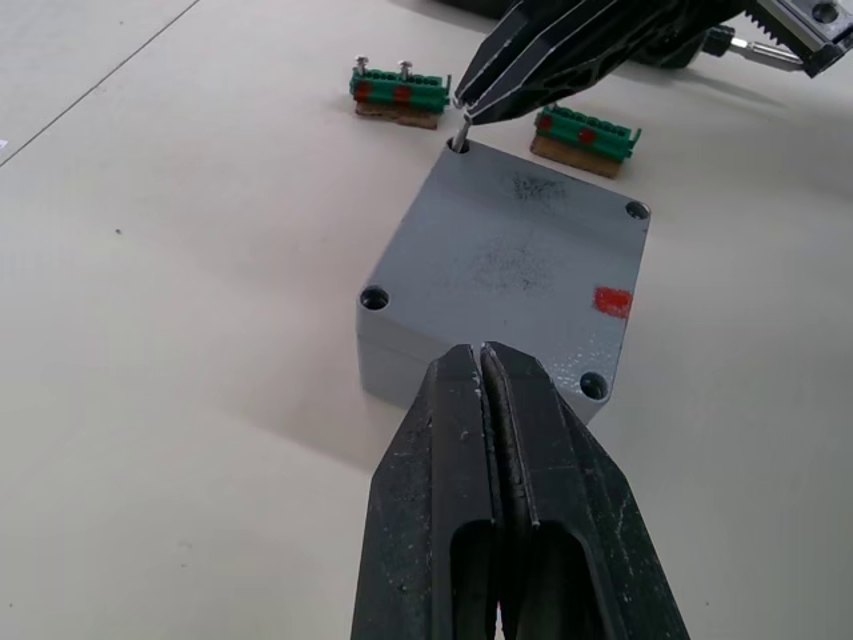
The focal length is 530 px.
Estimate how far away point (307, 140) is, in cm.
24.0
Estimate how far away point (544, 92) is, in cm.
16.9
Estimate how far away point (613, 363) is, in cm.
13.6
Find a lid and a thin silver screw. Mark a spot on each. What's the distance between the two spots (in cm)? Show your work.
Lid: pixel (515, 260), depth ≈ 14.9 cm
Thin silver screw: pixel (461, 136), depth ≈ 16.5 cm
Difference in the image plane ≈ 4.3 cm
Depth difference = 16.5 - 14.9 = 1.6 cm
Distance = √(difference in the image plane² + depth difference²) = √(4.3² + 1.6²) = 4.6 cm
